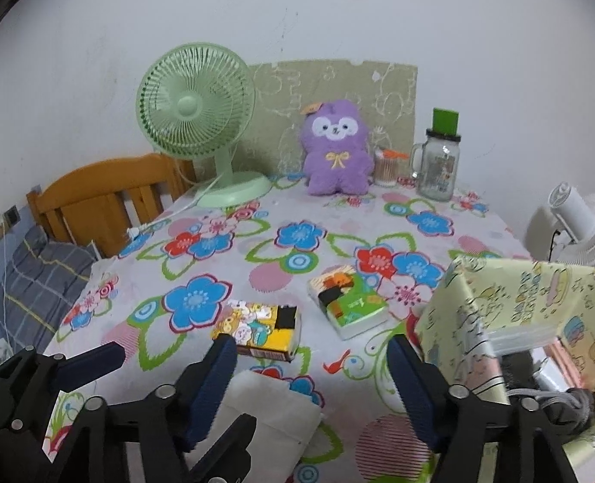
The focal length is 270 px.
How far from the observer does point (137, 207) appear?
71.6cm

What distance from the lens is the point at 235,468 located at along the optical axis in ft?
0.23

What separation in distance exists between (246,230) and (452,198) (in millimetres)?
422

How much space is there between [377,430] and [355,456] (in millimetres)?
27

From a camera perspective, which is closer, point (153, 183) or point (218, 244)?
point (218, 244)

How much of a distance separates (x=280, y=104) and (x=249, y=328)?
1.724ft

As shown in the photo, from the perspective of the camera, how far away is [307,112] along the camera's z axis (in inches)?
20.70

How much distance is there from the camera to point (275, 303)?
28.0 centimetres

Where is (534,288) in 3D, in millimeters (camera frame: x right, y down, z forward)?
(202, 34, 156)

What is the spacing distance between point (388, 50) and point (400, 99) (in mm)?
124

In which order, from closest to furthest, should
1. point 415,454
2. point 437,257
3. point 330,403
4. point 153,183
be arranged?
1. point 415,454
2. point 330,403
3. point 437,257
4. point 153,183

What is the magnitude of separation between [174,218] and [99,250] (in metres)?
0.62

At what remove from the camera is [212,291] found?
30.2 centimetres

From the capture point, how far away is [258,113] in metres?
0.58

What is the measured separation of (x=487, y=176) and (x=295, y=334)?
2.161 ft

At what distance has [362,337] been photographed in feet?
0.76

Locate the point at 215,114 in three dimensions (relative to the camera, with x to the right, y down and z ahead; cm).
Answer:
(-13.6, -21.1, 38.6)

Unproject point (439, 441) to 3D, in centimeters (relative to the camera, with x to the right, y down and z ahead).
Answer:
(4.1, 5.7, 5.2)

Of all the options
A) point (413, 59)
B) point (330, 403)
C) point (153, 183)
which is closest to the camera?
point (330, 403)

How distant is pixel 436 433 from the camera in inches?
2.13

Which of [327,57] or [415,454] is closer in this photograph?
[415,454]

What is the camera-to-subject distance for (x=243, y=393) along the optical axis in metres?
0.17

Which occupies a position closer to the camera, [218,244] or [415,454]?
[415,454]
